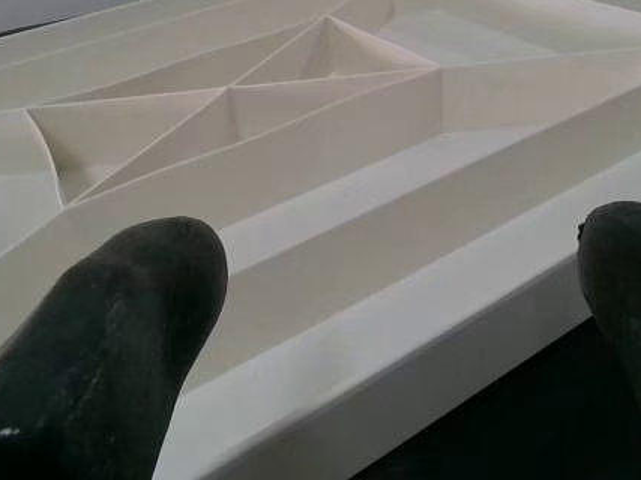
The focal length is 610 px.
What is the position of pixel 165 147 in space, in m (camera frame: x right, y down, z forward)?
(-0.059, -0.036, 0.237)

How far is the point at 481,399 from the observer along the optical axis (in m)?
0.17

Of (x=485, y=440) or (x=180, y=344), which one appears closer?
(x=180, y=344)

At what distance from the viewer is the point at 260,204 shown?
236mm

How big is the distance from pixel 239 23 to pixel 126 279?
0.31 m

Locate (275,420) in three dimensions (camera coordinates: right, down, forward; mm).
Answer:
(-9, 37, 131)

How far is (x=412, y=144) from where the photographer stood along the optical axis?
0.26m

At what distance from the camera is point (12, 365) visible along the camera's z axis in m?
0.06

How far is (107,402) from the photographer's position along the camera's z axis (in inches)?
2.53

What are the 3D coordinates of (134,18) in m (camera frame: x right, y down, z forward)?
(-0.106, -0.126, 0.346)

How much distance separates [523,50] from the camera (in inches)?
12.97

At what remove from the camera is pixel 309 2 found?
14.63 inches

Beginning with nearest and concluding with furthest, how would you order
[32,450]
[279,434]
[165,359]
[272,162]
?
[32,450] < [165,359] < [279,434] < [272,162]

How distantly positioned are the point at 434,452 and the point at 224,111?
0.528ft

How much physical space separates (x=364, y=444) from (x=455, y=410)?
0.106 feet

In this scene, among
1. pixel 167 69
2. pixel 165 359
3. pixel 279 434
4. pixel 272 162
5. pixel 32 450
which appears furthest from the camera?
pixel 167 69

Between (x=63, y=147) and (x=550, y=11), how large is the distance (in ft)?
0.84

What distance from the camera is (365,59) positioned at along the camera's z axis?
29.7cm

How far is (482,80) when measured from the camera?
9.91 inches

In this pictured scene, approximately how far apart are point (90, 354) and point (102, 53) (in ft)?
1.00

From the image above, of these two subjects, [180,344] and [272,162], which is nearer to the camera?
[180,344]

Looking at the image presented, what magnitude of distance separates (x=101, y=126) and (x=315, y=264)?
6.15 inches

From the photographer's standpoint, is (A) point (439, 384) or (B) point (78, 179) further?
(B) point (78, 179)
